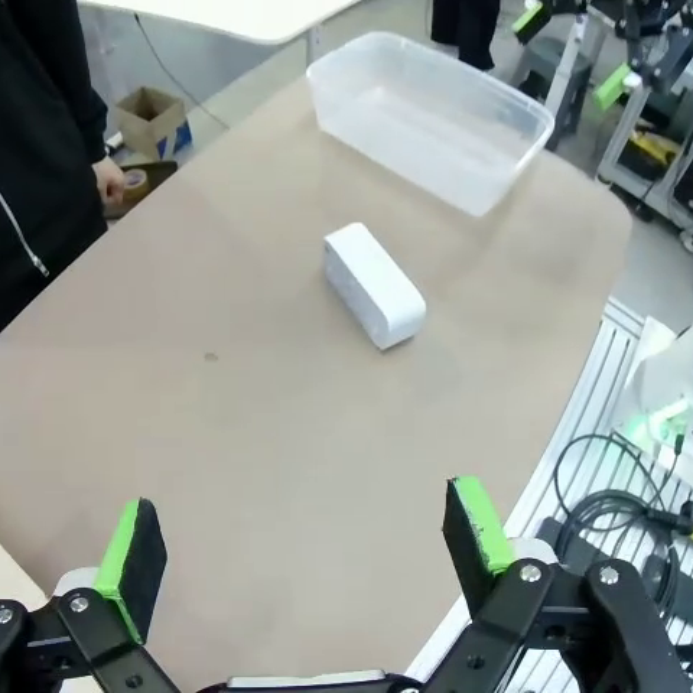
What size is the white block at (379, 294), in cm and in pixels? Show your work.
Real size ≈ 13.9 cm
Opposite edges: (334, 232), (410, 336)
Apparent size = √((410 − 334)² + (336 − 232)²) = 129 px
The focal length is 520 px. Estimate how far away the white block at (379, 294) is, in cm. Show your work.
Depth = focal length × real size ÷ apparent size = 520 × 13.9 ÷ 129 = 56.0 cm
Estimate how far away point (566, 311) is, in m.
0.584
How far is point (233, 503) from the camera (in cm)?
50.0
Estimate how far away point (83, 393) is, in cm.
56.1
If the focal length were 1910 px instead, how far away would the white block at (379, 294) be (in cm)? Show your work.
Depth = focal length × real size ÷ apparent size = 1910 × 13.9 ÷ 129 = 205.8 cm
